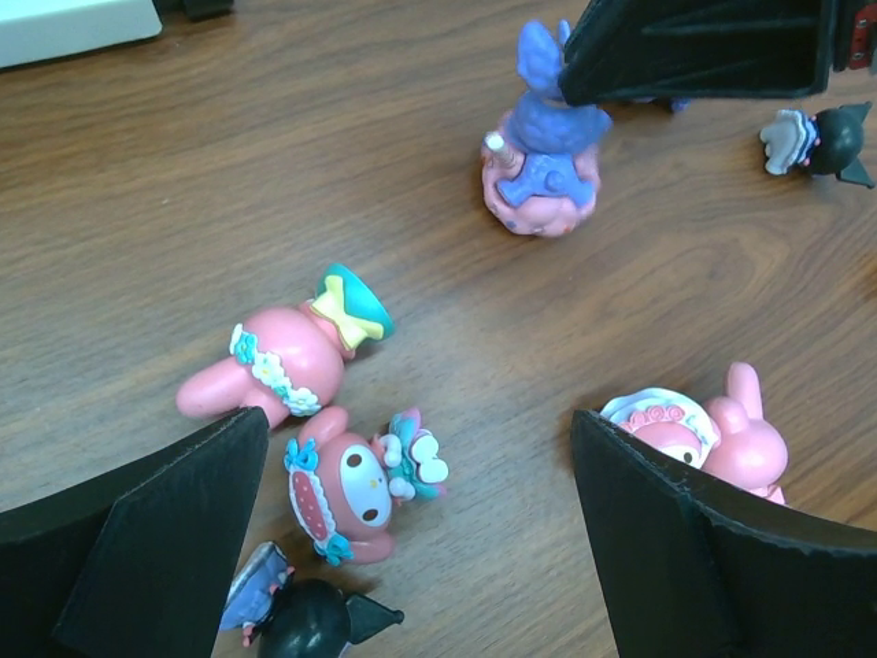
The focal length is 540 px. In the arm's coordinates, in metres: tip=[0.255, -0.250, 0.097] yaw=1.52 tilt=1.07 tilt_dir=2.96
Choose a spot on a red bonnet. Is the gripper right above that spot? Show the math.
Red bonnet: pixel (314, 506)
Where the gripper would land: (385, 429)
Error right in the image ≈ -0.026 m
Error up in the image ≈ -0.027 m
Image right, in the arm's axes = (cos(yaw), sin(yaw)) = (cos(1.52), sin(1.52)) = (0.051, 0.999)
Image up, in the arm's axes = (-sin(yaw), cos(yaw)) = (-0.999, 0.051)
Move = error right · image right + error up · image up = -0.026 · (0.051, 0.999) + (-0.027) · (-0.999, 0.051) = (0.026, -0.027) m
New position = tip + move = (0.255, -0.250) + (0.026, -0.027) = (0.281, -0.277) m
Length of the move = √(0.026² + (-0.027)²) = 0.037 m
Lined up (within 0.02 m)? 0.037 ≥ 0.02, so no
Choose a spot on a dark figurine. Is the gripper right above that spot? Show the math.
Dark figurine: pixel (309, 624)
Where the gripper would land: (385, 429)
Error right in the image ≈ -0.026 m
Error up in the image ≈ -0.066 m
Image right, in the arm's axes = (cos(yaw), sin(yaw)) = (cos(1.52), sin(1.52)) = (0.051, 0.999)
Image up, in the arm's axes = (-sin(yaw), cos(yaw)) = (-0.999, 0.051)
Move = error right · image right + error up · image up = -0.026 · (0.051, 0.999) + (-0.066) · (-0.999, 0.051) = (0.065, -0.029) m
New position = tip + move = (0.255, -0.250) + (0.065, -0.029) = (0.320, -0.279) m
Length of the move = √(0.065² + (-0.029)²) = 0.071 m
Lined up (within 0.02 m)? 0.071 ≥ 0.02, so no
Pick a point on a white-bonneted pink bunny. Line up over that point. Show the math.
White-bonneted pink bunny: pixel (713, 432)
Where the gripper would land: (385, 429)
Error right in the image ≈ 0.139 m
Error up in the image ≈ 0.000 m
Image right, in the arm's axes = (cos(yaw), sin(yaw)) = (cos(1.52), sin(1.52)) = (0.051, 0.999)
Image up, in the arm's axes = (-sin(yaw), cos(yaw)) = (-0.999, 0.051)
Move = error right · image right + error up · image up = 0.139 · (0.051, 0.999) + 0.000 · (-0.999, 0.051) = (0.007, 0.139) m
New position = tip + move = (0.255, -0.250) + (0.007, 0.139) = (0.262, -0.111) m
Length of the move = √(0.007² + 0.139²) = 0.139 m
Lined up already (within 0.02 m)? 0.139 ≥ 0.02, so no
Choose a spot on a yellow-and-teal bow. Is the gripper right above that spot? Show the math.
Yellow-and-teal bow: pixel (350, 315)
Where the gripper would land: (385, 429)
Error right in the image ≈ -0.016 m
Error up in the image ≈ 0.041 m
Image right, in the arm's axes = (cos(yaw), sin(yaw)) = (cos(1.52), sin(1.52)) = (0.051, 0.999)
Image up, in the arm's axes = (-sin(yaw), cos(yaw)) = (-0.999, 0.051)
Move = error right · image right + error up · image up = -0.016 · (0.051, 0.999) + 0.041 · (-0.999, 0.051) = (-0.042, -0.014) m
New position = tip + move = (0.255, -0.250) + (-0.042, -0.014) = (0.213, -0.264) m
Length of the move = √((-0.042)² + (-0.014)²) = 0.044 m
Lined up (within 0.02 m)? 0.044 ≥ 0.02, so no
